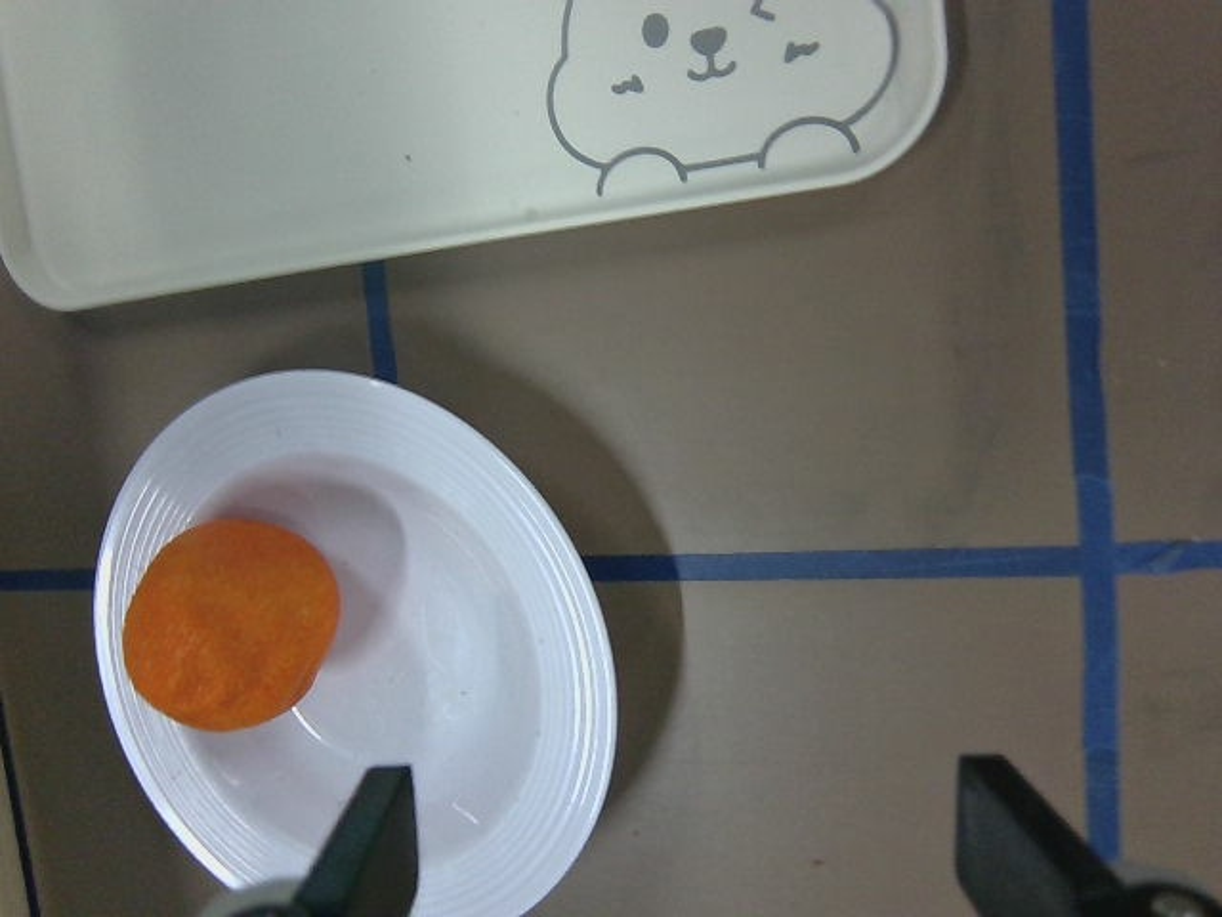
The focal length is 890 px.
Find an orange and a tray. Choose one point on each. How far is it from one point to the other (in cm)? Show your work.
Orange: pixel (231, 621), depth ≈ 30.4 cm
Tray: pixel (193, 144), depth ≈ 35.1 cm
Gap across the image ≈ 18.4 cm
Depth gap = 35.1 − 30.4 = 4.7 cm
Straight-line distance = √(gap across the image² + depth gap²) = √(18.4² + 4.7²) = 19.0 cm
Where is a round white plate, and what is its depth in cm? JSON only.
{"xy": [468, 673], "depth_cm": 34.6}
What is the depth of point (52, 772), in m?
0.433
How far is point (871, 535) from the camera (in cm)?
29.9
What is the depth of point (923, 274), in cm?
28.2
